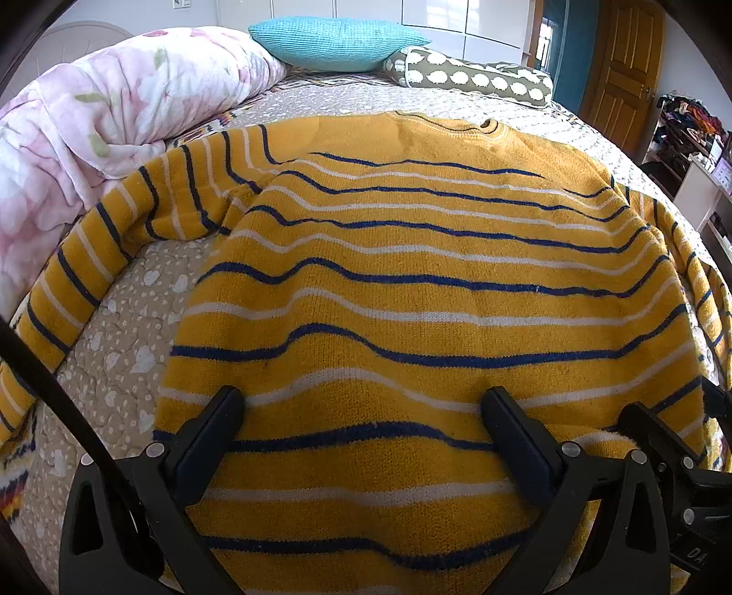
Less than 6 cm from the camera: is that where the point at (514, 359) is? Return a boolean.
False
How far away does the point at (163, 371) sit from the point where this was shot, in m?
Approximately 0.113 m.
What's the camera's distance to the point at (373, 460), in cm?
Maybe 7.0 cm.
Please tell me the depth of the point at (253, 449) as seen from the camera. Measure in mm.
It's about 88 mm away.
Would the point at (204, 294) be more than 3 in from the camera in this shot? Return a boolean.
True
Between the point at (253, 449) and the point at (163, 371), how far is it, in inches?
Best guess: 2.7 in.
